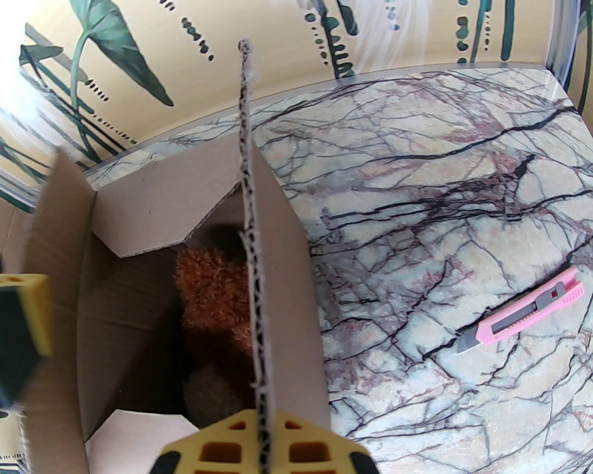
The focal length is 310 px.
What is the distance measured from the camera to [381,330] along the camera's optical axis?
0.26m

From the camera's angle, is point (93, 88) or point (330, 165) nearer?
point (330, 165)

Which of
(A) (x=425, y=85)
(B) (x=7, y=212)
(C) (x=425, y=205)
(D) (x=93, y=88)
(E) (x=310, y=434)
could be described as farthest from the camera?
(B) (x=7, y=212)

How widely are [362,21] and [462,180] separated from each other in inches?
9.28

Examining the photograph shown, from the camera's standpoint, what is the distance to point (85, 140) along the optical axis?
499mm

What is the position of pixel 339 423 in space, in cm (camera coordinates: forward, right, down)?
(24.1, 6.6, 16.8)

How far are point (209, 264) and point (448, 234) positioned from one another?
8.76 inches

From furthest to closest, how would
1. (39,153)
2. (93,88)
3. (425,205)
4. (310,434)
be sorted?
(39,153), (93,88), (425,205), (310,434)

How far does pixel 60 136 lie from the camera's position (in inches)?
18.73

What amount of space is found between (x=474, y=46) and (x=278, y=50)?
299 mm

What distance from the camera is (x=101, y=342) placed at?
177 mm

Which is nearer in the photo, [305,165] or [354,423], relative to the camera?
[354,423]

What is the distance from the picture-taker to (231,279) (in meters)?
0.22

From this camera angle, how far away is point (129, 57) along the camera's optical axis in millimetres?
347

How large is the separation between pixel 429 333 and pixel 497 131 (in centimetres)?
25.2

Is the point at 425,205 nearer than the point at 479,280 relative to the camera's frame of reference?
No

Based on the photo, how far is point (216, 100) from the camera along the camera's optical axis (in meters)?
0.45

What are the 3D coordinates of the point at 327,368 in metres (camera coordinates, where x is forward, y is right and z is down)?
(0.265, 0.056, 0.118)

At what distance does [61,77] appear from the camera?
1.151ft

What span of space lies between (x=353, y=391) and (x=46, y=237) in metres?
0.27

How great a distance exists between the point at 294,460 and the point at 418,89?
1.354 ft

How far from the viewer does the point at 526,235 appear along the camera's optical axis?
0.23 m

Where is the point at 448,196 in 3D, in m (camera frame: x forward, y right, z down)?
(0.274, 0.185, -0.044)
